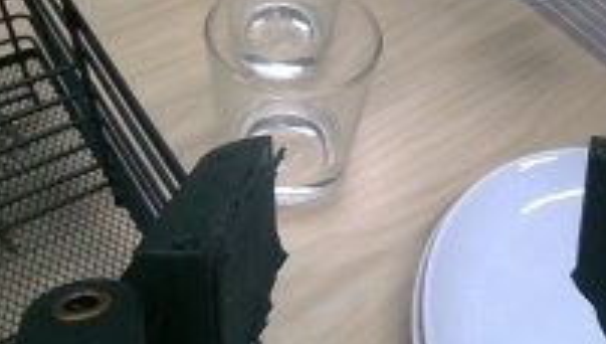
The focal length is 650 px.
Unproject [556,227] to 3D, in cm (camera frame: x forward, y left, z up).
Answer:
(31.4, -12.6, -2.8)

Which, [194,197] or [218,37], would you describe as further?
[218,37]

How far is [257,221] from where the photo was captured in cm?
9.3

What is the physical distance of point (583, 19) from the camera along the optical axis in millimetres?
428

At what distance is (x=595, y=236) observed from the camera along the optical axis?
0.310 feet

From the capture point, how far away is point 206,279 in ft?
0.242

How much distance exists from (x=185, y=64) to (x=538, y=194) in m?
0.205

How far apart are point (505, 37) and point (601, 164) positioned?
0.342 meters

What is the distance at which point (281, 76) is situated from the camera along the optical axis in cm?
33.6

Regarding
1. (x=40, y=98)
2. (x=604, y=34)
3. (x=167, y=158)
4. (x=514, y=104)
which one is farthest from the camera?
(x=604, y=34)

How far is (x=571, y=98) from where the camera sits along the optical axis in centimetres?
38.2

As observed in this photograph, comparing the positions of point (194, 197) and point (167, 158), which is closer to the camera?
point (194, 197)

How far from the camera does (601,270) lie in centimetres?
9.2

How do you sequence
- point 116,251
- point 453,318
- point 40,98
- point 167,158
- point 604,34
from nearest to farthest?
point 167,158
point 453,318
point 116,251
point 40,98
point 604,34

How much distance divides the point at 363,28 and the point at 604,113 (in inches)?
7.18

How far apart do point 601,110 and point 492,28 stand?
88mm

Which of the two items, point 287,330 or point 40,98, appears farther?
point 40,98

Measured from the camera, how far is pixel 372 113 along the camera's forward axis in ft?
1.194

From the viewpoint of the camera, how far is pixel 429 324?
0.265 meters

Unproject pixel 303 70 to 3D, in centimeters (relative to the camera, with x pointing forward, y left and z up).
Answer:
(33.3, -0.1, 5.1)

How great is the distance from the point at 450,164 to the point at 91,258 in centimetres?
18.2

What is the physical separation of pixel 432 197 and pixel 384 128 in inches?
1.98

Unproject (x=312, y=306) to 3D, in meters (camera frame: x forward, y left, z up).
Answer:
(0.292, -0.005, -0.059)
